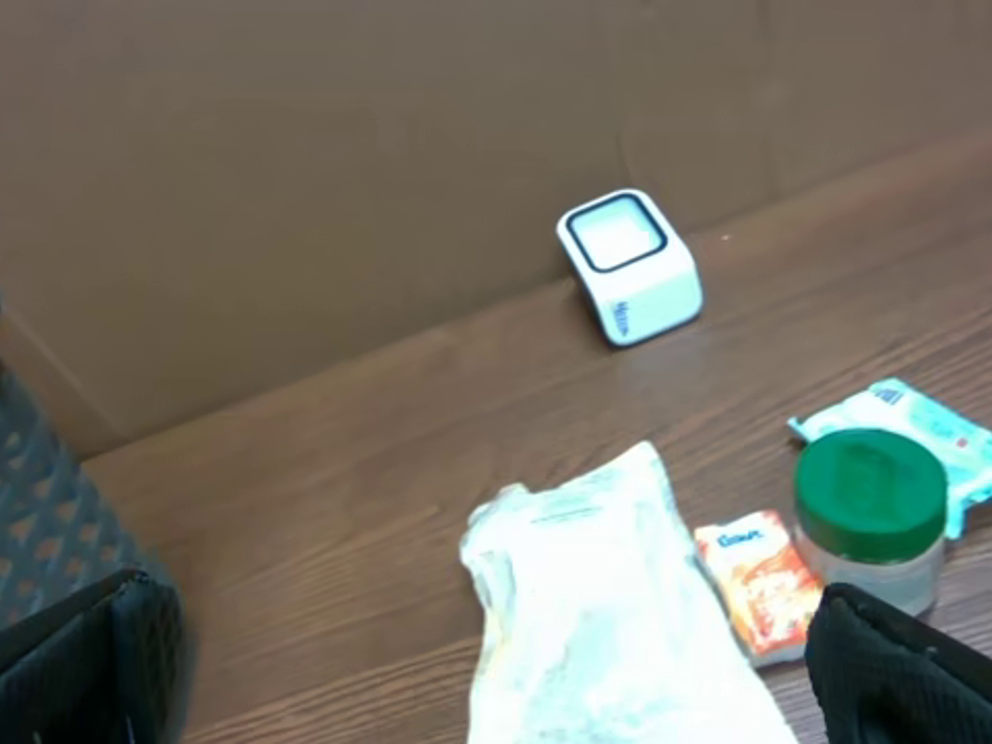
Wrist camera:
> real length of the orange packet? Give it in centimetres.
7.6 cm
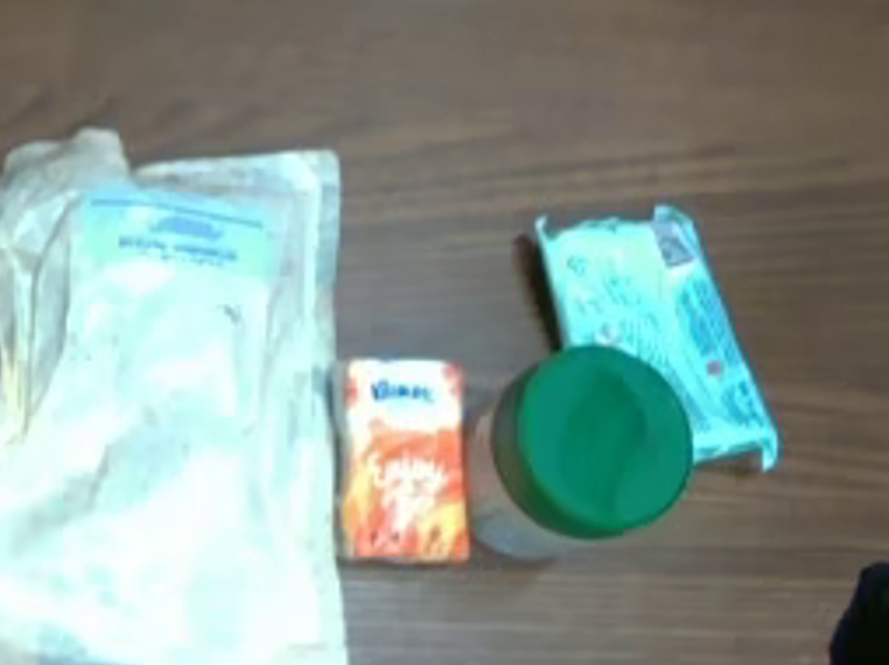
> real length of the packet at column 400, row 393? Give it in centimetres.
7.5 cm
